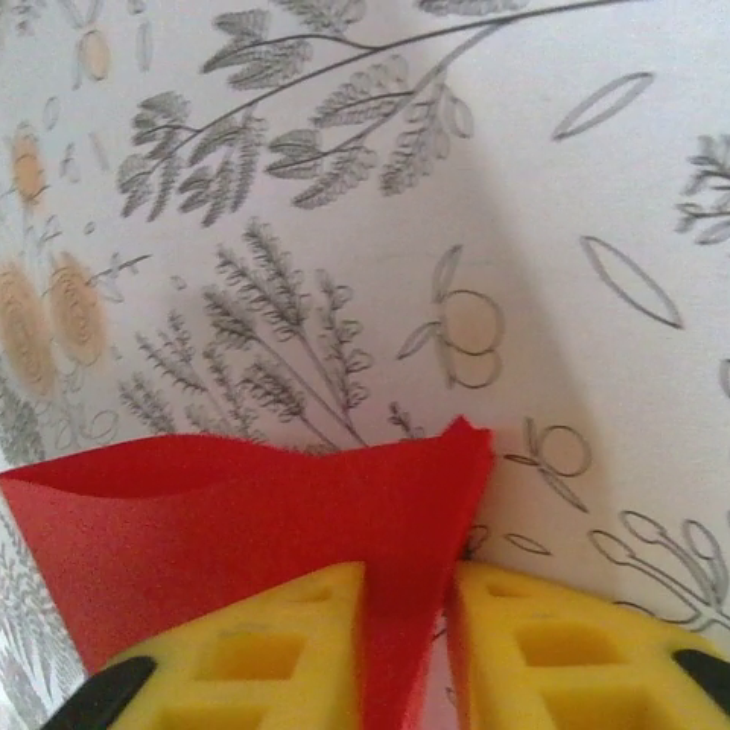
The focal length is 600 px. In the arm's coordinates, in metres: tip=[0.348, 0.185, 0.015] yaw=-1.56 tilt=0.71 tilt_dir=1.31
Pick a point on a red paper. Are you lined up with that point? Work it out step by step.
Red paper: pixel (149, 533)
Where the gripper would land, going straight down: (410, 590)
Error right in the image ≈ -0.055 m
Error up in the image ≈ -0.003 m
Image right, in the arm's axes = (cos(yaw), sin(yaw)) = (cos(-1.56), sin(-1.56)) = (0.011, -1.000)
Image up, in the arm's axes = (-sin(yaw), cos(yaw)) = (1.000, 0.011)
Move = error right * image right + error up * image up = -0.055 * (0.011, -1.000) + (-0.003) * (1.000, 0.011) = (-0.004, 0.055) m
Goal = tip + move = (0.348, 0.185) + (-0.004, 0.055) = (0.344, 0.240) m
Distance to move = sqrt((-0.004)^2 + 0.055^2) = 0.055 m
Lined up (within 0.02 m)? 0.055 >= 0.02, so no
